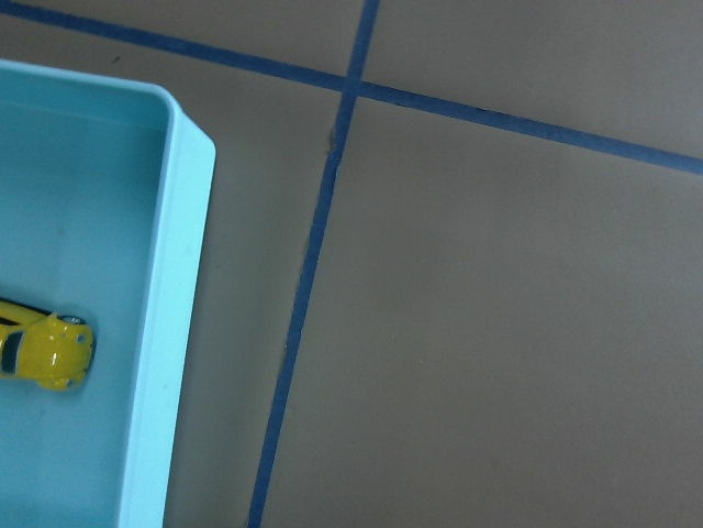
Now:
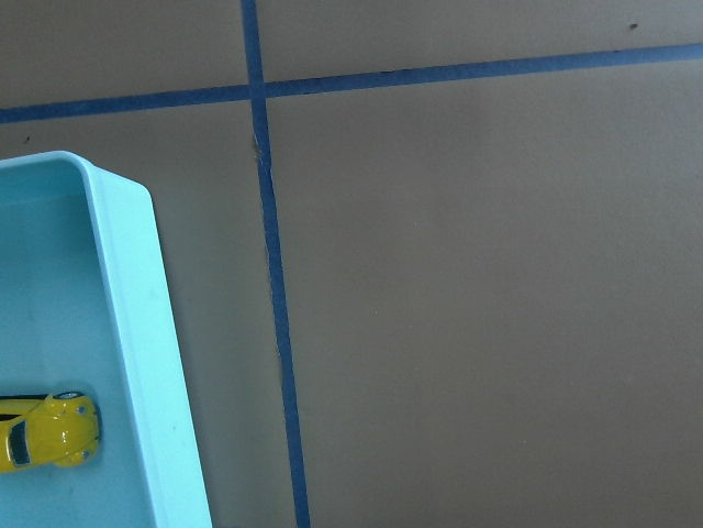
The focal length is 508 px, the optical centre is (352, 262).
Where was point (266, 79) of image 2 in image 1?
[364, 78]
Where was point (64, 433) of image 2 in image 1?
[55, 356]
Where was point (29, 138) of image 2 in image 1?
[117, 59]
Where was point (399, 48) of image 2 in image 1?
[500, 91]
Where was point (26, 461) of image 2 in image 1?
[12, 371]
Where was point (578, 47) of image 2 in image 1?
[672, 146]
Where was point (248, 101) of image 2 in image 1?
[339, 93]
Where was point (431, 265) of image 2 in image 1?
[461, 309]
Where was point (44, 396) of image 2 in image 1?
[48, 313]
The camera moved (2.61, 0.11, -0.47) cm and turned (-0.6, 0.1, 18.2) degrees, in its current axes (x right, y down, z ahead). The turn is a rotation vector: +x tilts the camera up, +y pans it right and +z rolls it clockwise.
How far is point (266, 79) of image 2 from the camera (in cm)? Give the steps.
Same point in image 1: (364, 78)
Lens distortion: small
With the camera's turn undone = (364, 78) rotated by (0.6, -0.1, -18.2) degrees = (304, 78)
Parallax in x = 304 - 266 = 38 px
Pixels from centre = 304 - 352 = -48 px
Depth = (focal length * move right - pixels from centre * move ahead) / parallax = (508 * 2.61 - (-48) * (-0.47)) / 38 = (1325.88 - 22.56) / 38 = 1303.32 / 38 = 34.3 cm
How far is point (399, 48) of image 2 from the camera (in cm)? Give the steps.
Same point in image 1: (500, 91)
Lens distortion: small
With the camera's turn undone = (500, 91) rotated by (0.6, -0.1, -18.2) degrees = (438, 47)
Parallax in x = 438 - 399 = 39 px
Pixels from centre = 438 - 352 = 86 px
Depth = (focal length * move right - pixels from centre * move ahead) / parallax = (508 * 2.61 - 86 * (-0.47)) / 39 = (1325.88 - (-40.42)) / 39 = 1366.3 / 39 = 35.0 cm
